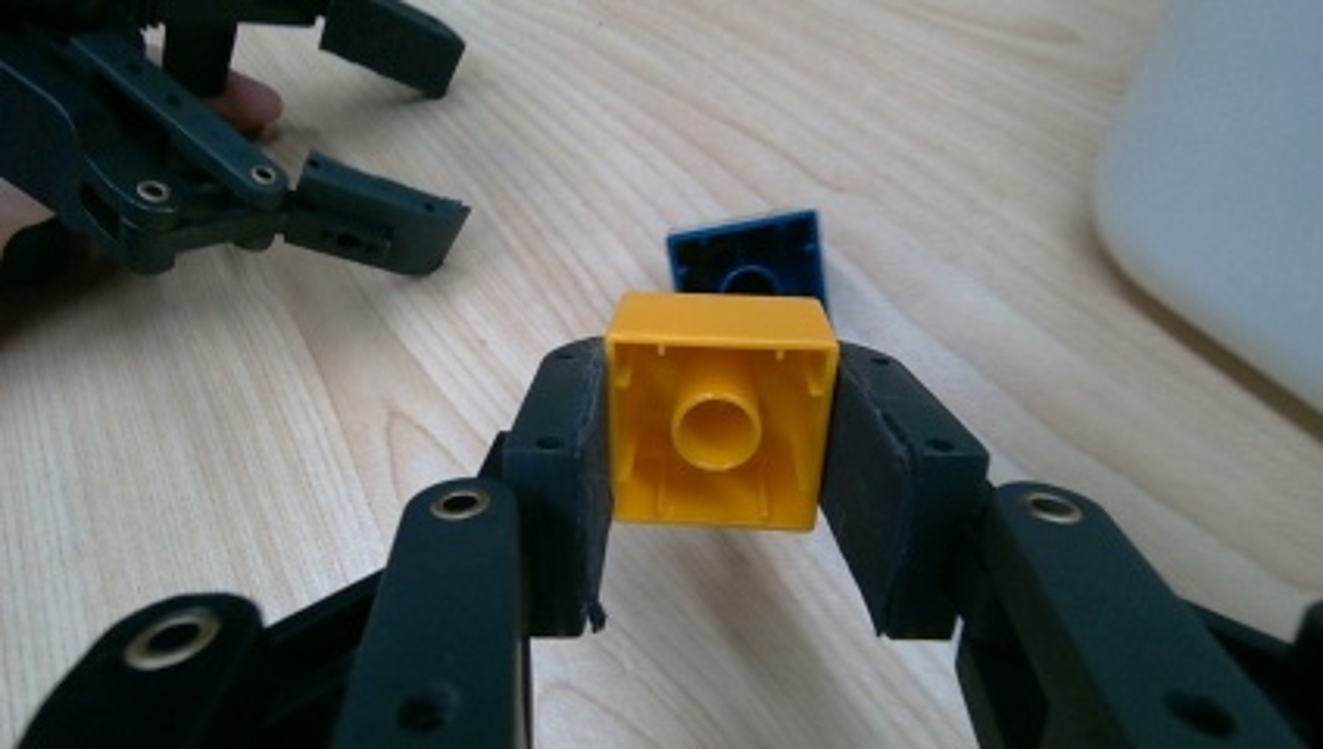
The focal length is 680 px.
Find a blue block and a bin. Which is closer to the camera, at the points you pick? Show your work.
Blue block: pixel (753, 257), depth ≈ 14.5 cm
Bin: pixel (1234, 204), depth ≈ 11.6 cm
Comparison: 11.6 < 14.5
Closer: bin
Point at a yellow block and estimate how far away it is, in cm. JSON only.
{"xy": [719, 410], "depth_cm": 10.2}
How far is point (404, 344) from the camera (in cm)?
17.5
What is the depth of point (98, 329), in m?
0.194
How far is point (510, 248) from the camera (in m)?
0.189
